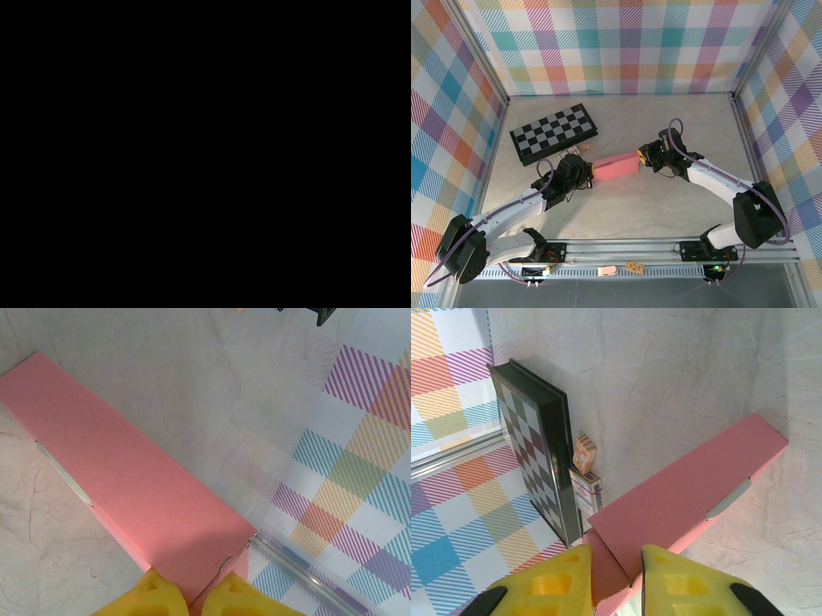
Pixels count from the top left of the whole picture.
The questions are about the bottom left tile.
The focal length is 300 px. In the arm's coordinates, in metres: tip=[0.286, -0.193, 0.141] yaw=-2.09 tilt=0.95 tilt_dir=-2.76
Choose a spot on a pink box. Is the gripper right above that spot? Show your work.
Pink box: pixel (121, 479)
Where the gripper would land: (1, 410)
Offset right in the image ≈ 0.007 m
Offset up in the image ≈ 0.016 m, after correcting for the viewing angle (in raw pixels, the point is below the landing spot)
Image right, in the arm's axes = (cos(yaw), sin(yaw)) = (cos(-2.09), sin(-2.09)) = (-0.496, -0.868)
Image up, in the arm's axes = (-sin(yaw), cos(yaw)) = (0.868, -0.496)
Move = offset right · image right + offset up · image up = 0.007 · (-0.496, -0.868) + 0.016 · (0.868, -0.496) = (0.010, -0.014) m
Goal = tip + move = (0.286, -0.193) + (0.010, -0.014) = (0.296, -0.207) m
Length of the move = √(0.010² + (-0.014)²) = 0.017 m
Lined up (within 0.02 m)? 0.017 < 0.02, so yes
